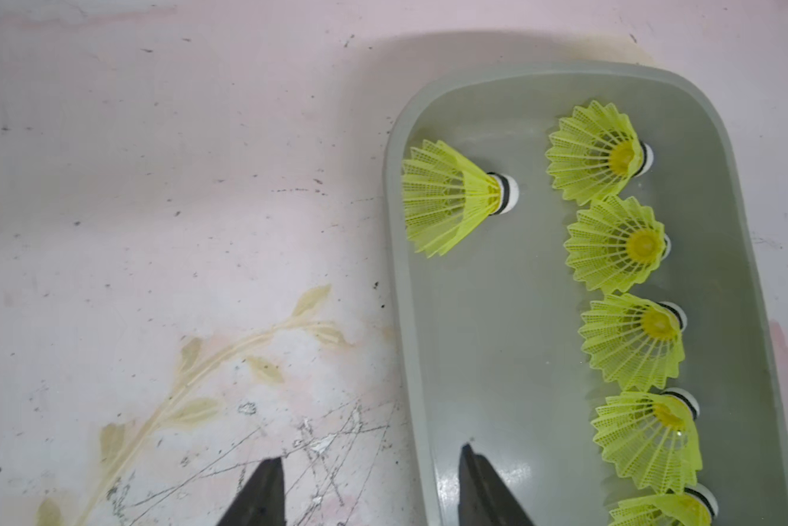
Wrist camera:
Q1. Please estimate the fingertips' distance from the storage box at [412, 352]. Measure in mm.
A1. The distance separating the storage box at [412, 352] from the fingertips is 106mm.

